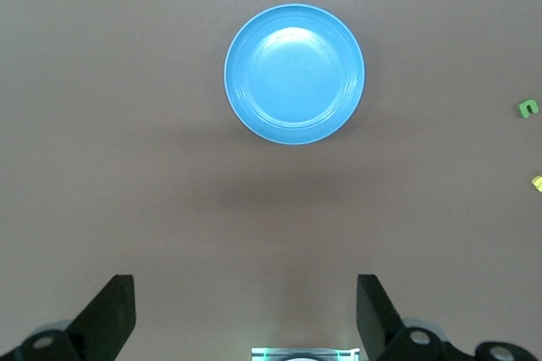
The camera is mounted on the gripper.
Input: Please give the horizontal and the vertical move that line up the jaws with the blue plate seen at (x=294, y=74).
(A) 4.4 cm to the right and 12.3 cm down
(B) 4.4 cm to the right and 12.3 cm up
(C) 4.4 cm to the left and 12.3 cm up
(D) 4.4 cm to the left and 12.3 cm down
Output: B
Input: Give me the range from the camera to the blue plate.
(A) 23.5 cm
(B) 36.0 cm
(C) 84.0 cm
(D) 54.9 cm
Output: D
